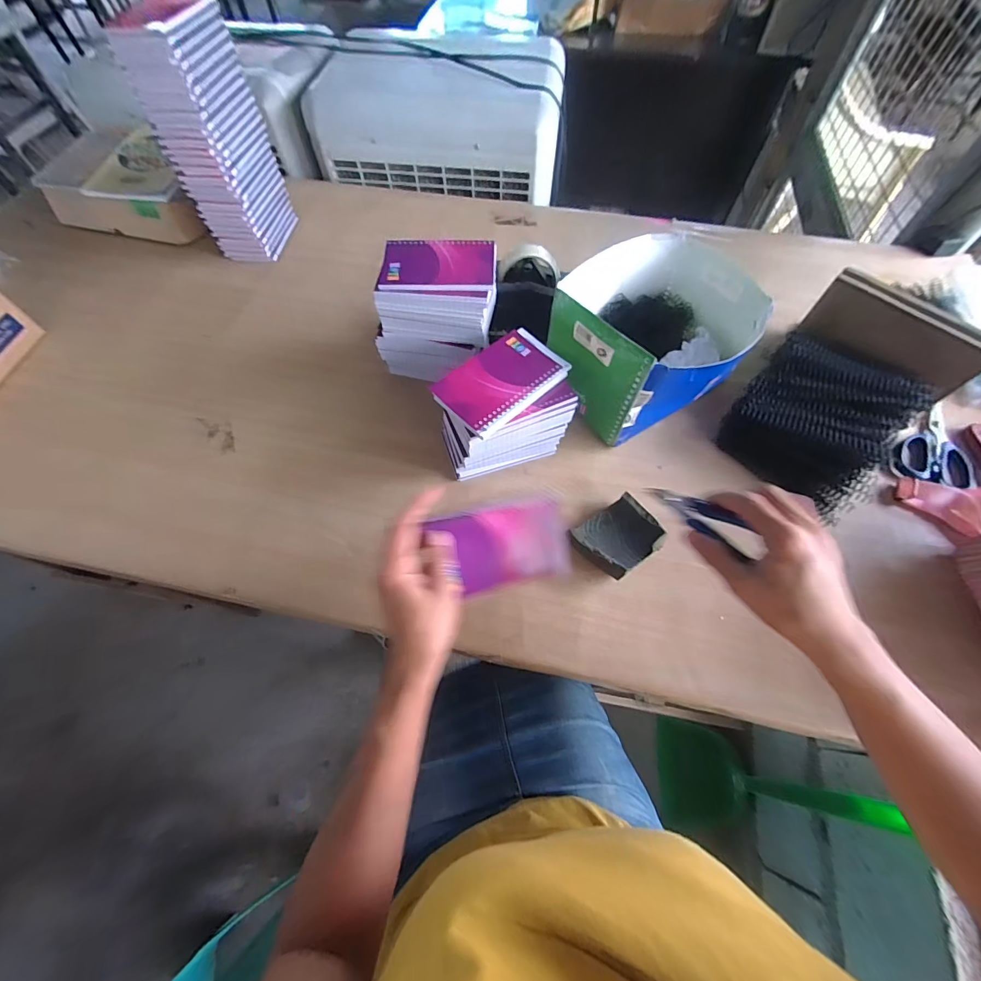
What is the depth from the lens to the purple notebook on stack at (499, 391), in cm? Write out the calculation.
Edge pixels: (453, 415), (545, 346)
True size across the line of sight ≈ 12.6 cm
Size in the image = sqrt((545 - 453)^2 + (415 - 346)^2) = 115 px
Focal length ≈ 410 px
Distance from the camera = focal length * true size / size in the image = 410 * 12.6 / 115 = 44.9 cm
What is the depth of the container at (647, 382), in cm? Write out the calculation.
Edge pixels: (579, 408), (768, 296)
True size across the line of sight ≈ 28.7 cm
Size in the image = sqrt((768 - 579)^2 + (408 - 296)^2) = 220 px
Distance from the camera = focal length * true size / size in the image = 410 * 28.7 / 220 = 53.5 cm
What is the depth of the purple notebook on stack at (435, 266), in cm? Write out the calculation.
Edge pixels: (380, 266), (496, 266)
True size across the line of sight ≈ 13.5 cm
Size in the image = 496 - 380 = 116 px
Distance from the camera = focal length * true size / size in the image = 410 * 13.5 / 116 = 47.7 cm
